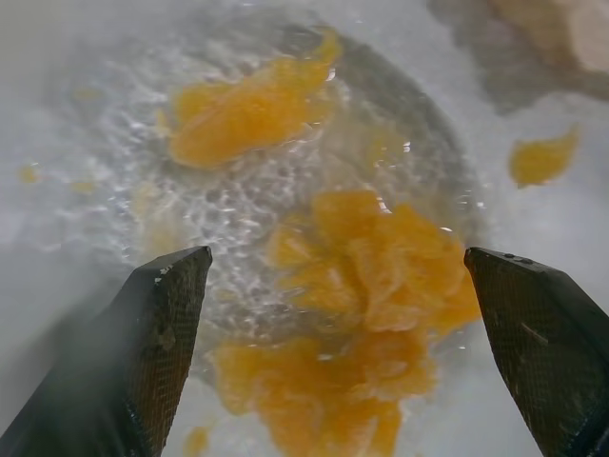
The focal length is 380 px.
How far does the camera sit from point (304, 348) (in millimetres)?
126

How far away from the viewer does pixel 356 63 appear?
12.8 centimetres

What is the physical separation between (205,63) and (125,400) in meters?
0.100

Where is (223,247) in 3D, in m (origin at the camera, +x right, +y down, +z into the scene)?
(-0.028, 0.007, 0.125)

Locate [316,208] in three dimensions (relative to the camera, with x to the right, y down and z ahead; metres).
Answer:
(0.003, -0.006, 0.124)

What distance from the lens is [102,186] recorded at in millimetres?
120

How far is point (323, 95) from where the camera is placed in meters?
0.124

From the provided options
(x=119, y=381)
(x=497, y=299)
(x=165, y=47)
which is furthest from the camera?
(x=165, y=47)

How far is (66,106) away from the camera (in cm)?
11.4

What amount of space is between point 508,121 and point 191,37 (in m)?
0.113

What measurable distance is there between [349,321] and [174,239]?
6.4cm

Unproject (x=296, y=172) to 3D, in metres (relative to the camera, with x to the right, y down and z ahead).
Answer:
(-0.003, -0.018, 0.125)

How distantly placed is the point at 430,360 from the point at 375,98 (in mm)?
91

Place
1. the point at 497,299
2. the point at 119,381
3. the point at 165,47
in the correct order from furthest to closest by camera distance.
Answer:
the point at 165,47, the point at 497,299, the point at 119,381

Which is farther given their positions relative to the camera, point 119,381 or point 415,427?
point 415,427

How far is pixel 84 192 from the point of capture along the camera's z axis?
4.70 inches

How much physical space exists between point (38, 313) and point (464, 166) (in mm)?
152

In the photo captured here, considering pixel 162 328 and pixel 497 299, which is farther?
pixel 497 299

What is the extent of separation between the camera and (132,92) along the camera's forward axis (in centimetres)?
11.7

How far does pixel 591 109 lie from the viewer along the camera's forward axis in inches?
5.48

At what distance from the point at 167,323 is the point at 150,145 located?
0.235 feet

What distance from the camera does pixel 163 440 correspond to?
0.226 ft

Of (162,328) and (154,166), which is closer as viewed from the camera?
(162,328)
